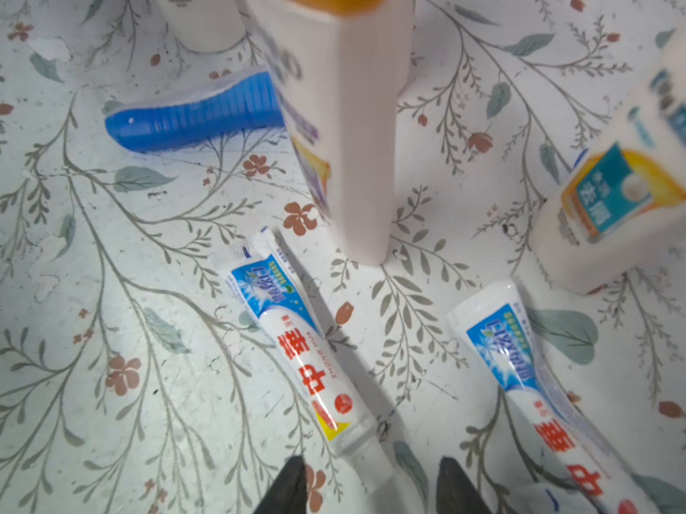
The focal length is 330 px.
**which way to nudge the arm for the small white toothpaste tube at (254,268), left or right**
left

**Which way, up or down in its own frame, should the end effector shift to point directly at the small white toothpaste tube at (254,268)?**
up

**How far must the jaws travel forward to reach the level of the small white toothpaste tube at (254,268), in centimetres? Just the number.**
6.7

